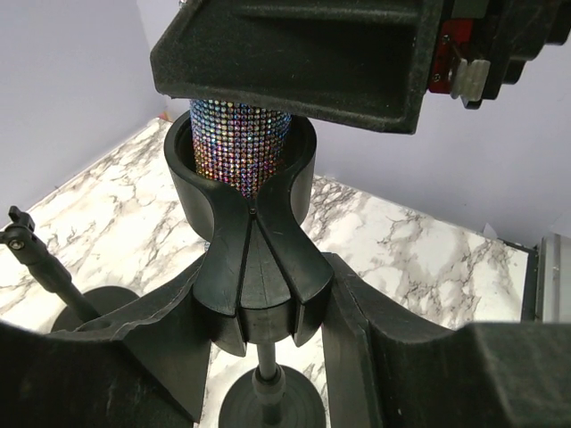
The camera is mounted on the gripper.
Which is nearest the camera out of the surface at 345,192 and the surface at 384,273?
the surface at 384,273

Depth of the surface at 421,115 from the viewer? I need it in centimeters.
roughly 49.6 centimetres

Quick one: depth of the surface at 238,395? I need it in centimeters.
roughly 36.4 centimetres

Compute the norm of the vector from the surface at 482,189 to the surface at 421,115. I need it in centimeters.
roughly 15.0 centimetres

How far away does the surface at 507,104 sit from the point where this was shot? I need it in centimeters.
roughly 43.5 centimetres

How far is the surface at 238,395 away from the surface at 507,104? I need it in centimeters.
roughly 47.0 centimetres

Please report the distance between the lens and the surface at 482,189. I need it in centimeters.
roughly 52.8 centimetres

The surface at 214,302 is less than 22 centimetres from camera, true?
yes

